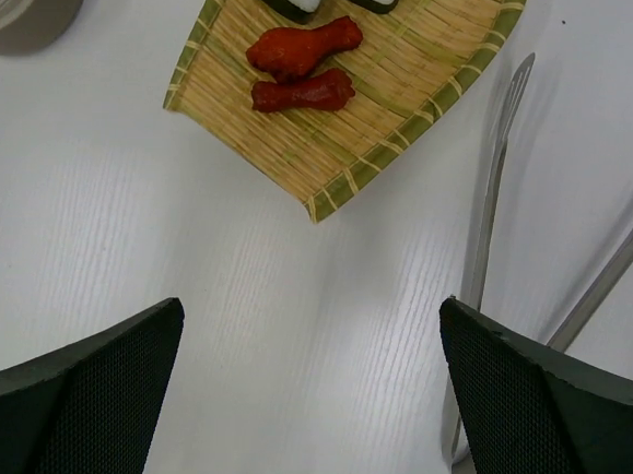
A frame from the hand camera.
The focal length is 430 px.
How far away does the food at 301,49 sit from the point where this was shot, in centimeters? 25.1 centimetres.
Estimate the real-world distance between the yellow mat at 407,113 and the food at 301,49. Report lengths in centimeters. 7.3 centimetres.
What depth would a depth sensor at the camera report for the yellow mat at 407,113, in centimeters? 26.2 centimetres.
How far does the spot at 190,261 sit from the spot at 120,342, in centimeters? 20.3 centimetres.
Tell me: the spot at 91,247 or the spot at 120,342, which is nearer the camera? The spot at 120,342.
